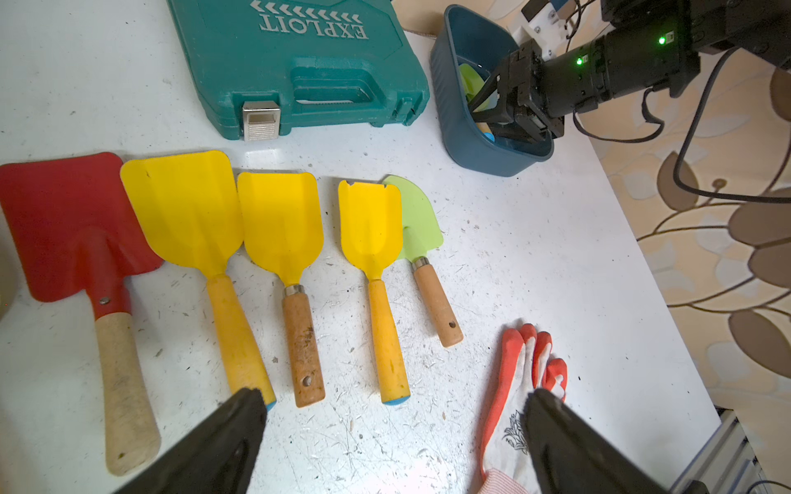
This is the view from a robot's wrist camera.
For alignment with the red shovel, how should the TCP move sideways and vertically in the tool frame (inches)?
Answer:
left 9.1, up 0.9
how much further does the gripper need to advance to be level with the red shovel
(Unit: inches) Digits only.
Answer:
4.8
